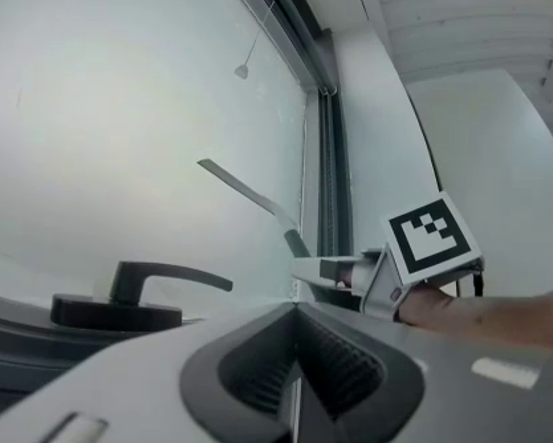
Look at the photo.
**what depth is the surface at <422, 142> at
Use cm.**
46.0 cm

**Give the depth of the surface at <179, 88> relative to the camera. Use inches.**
9.5 in

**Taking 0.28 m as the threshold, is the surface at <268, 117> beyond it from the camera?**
yes

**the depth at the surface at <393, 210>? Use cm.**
46.8 cm

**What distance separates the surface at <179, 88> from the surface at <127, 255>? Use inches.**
9.0 in

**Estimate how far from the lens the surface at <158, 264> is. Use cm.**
18.1 cm

